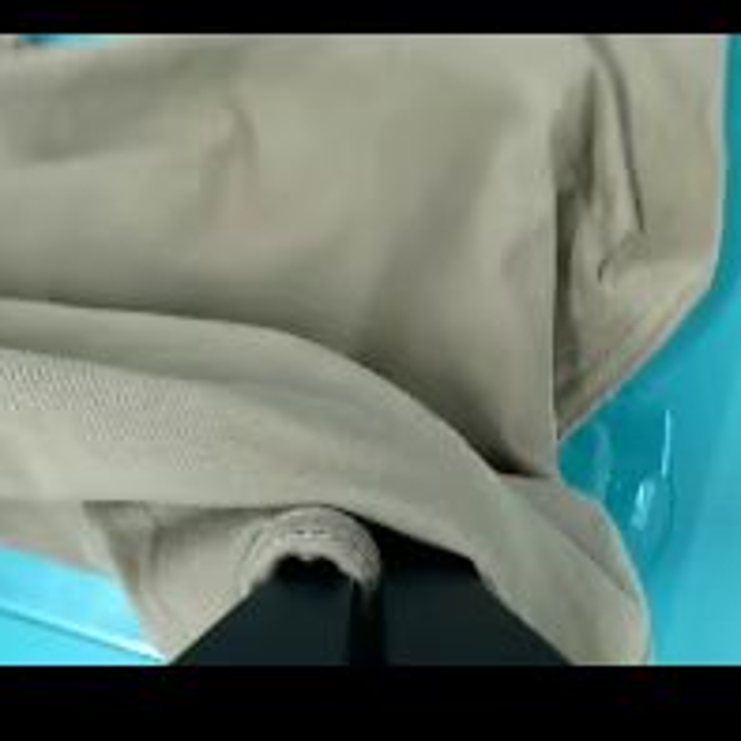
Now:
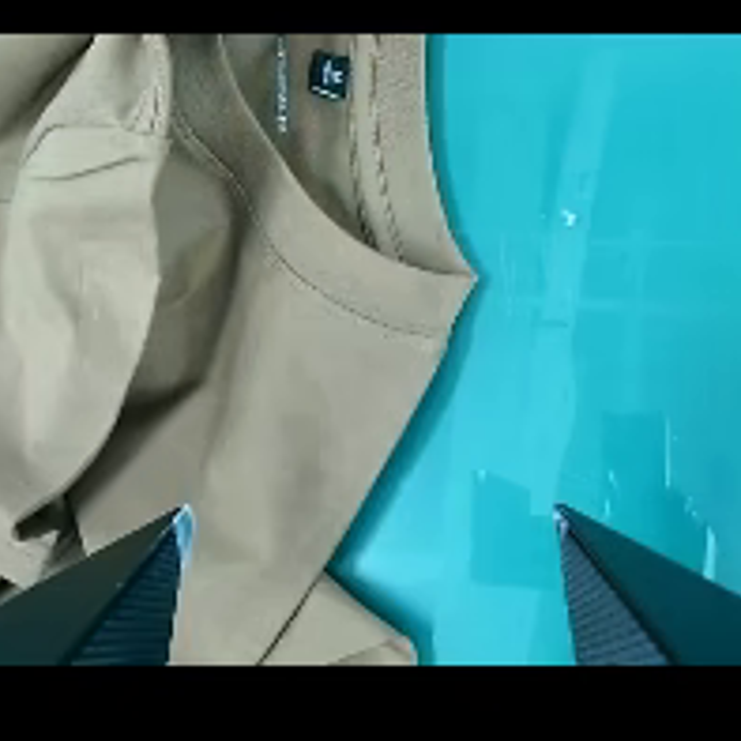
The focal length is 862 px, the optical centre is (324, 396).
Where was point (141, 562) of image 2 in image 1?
on the gripper
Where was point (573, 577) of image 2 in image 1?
on the gripper
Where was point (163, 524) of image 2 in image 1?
on the gripper
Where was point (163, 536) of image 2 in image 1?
on the gripper
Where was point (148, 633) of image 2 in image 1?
on the gripper
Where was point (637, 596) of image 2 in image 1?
on the gripper
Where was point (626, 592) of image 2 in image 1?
on the gripper
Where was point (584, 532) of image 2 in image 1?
on the gripper
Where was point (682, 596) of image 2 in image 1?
on the gripper
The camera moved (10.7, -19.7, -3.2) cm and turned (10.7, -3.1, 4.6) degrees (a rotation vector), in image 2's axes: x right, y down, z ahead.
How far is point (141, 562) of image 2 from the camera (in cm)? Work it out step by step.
In image 1: it moves with the camera, so can't triangulate
Depth: about 14.0 cm
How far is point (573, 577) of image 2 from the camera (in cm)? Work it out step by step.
In image 1: it moves with the camera, so can't triangulate
Depth: about 15.3 cm
